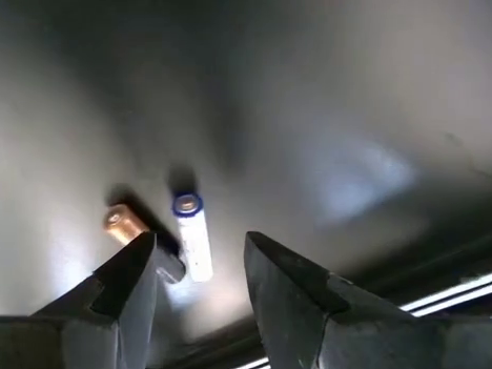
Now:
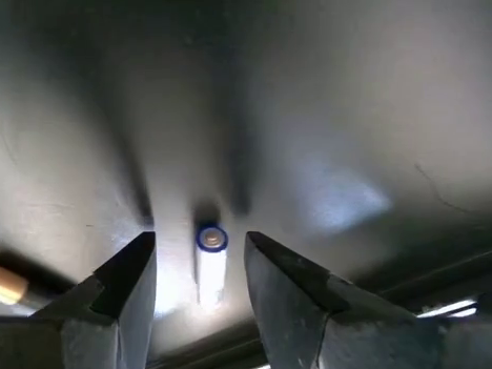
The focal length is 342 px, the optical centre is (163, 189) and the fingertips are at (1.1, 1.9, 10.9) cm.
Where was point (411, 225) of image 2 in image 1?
[443, 200]
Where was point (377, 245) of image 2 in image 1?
[404, 222]
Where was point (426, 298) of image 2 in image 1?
[466, 268]
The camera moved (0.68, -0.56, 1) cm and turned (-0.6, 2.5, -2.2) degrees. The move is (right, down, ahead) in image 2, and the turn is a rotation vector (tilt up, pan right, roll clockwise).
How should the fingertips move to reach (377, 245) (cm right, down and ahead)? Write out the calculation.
Same point in image 1: (404, 222)
Lens distortion: small
Corrected for the turn = (404, 222) rotated by (0.6, -2.5, 2.2) degrees = (381, 226)
Parallax in y = 226 − 245 = -19 px
Pixels from centre = 226 − 189 = 37 px
Depth = (focal length × move down − pixels from centre × move ahead) ÷ parallax = (342 × (-0.56) − 37 × 1) ÷ (-19) = (-191.52 − 37) ÷ (-19) = -228.52 ÷ (-19) = 12.0 cm
Right of the camera = (x − centre x) × depth ÷ focal length = (377 − 163) × 12.0 ÷ 342 = 7.5 cm
Down from the camera = (y − centre y) × depth ÷ focal length = (245 − 189) × 12.0 ÷ 342 = 2.0 cm
From the fingertips = (right, down, depth) − fingertips = (7.5, 2.0, 12.0) − (1.1, 1.9, 10.9) = (6.4, 0.1, 1.1) cm
Between the fingers? no
